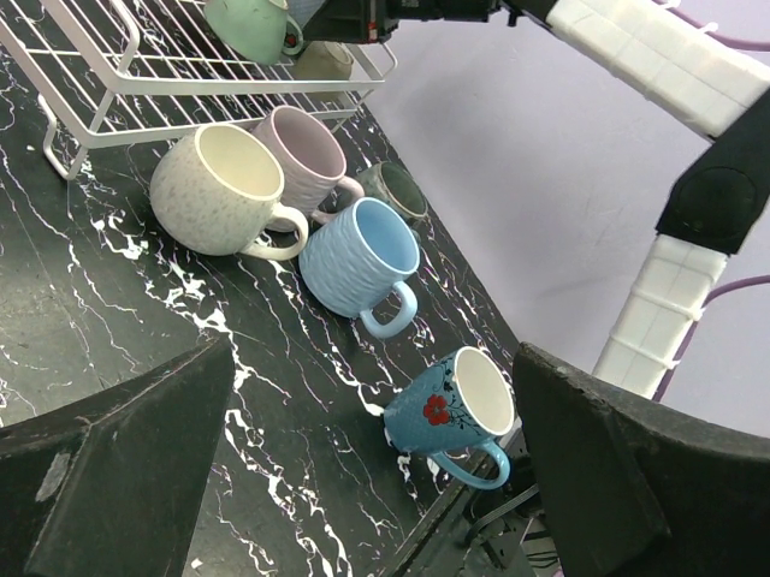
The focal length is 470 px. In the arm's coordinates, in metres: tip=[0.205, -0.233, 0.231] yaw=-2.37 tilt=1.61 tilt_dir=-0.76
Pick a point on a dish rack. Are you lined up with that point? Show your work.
Dish rack: pixel (124, 71)
Spot straight below the gripper: (112, 517)
Error right in the picture ≈ -0.118 m, after correcting for the viewing angle (in raw pixels, the point is right of the landing spot)
Error up in the picture ≈ 0.213 m
Picture right, in the arm's axes = (cos(yaw), sin(yaw)) = (cos(-2.37), sin(-2.37)) = (-0.717, -0.697)
Picture up, in the arm's axes = (-sin(yaw), cos(yaw)) = (0.697, -0.717)
Move = error right × picture right + error up × picture up = -0.118 × (-0.717, -0.697) + 0.213 × (0.697, -0.717) = (0.233, -0.070) m
New position = tip + move = (0.205, -0.233) + (0.233, -0.070) = (0.438, -0.303) m
Distance to move = √(0.233² + (-0.070)²) = 0.243 m
Lined up (within 0.02 m)? 0.243 ≥ 0.02, so no
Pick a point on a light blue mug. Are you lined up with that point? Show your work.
Light blue mug: pixel (455, 405)
Spot straight below the gripper: (112, 517)
Error right in the picture ≈ 0.200 m
Error up in the picture ≈ 0.110 m
Picture right, in the arm's axes = (cos(yaw), sin(yaw)) = (cos(-2.37), sin(-2.37)) = (-0.717, -0.697)
Picture up, in the arm's axes = (-sin(yaw), cos(yaw)) = (0.697, -0.717)
Move = error right × picture right + error up × picture up = 0.200 × (-0.717, -0.697) + 0.110 × (0.697, -0.717) = (-0.067, -0.218) m
New position = tip + move = (0.205, -0.233) + (-0.067, -0.218) = (0.138, -0.451) m
Distance to move = √((-0.067)² + (-0.218)²) = 0.228 m
Lined up (within 0.02 m)? 0.228 ≥ 0.02, so no
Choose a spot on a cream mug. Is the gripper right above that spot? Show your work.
Cream mug: pixel (218, 183)
Spot straight below the gripper: (112, 517)
Error right in the picture ≈ -0.035 m, after correcting for the viewing angle (in raw pixels, the point is right of the landing spot)
Error up in the picture ≈ 0.201 m
Picture right, in the arm's axes = (cos(yaw), sin(yaw)) = (cos(-2.37), sin(-2.37)) = (-0.717, -0.697)
Picture up, in the arm's axes = (-sin(yaw), cos(yaw)) = (0.697, -0.717)
Move = error right × picture right + error up × picture up = -0.035 × (-0.717, -0.697) + 0.201 × (0.697, -0.717) = (0.165, -0.120) m
New position = tip + move = (0.205, -0.233) + (0.165, -0.120) = (0.370, -0.353) m
Distance to move = √(0.165² + (-0.120)²) = 0.204 m
Lined up (within 0.02 m)? 0.204 ≥ 0.02, so no
